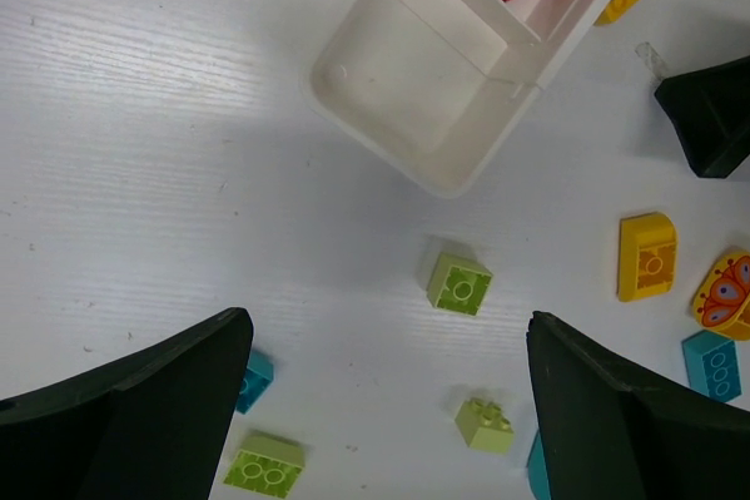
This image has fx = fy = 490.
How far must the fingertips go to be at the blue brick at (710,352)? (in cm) 35.0 cm
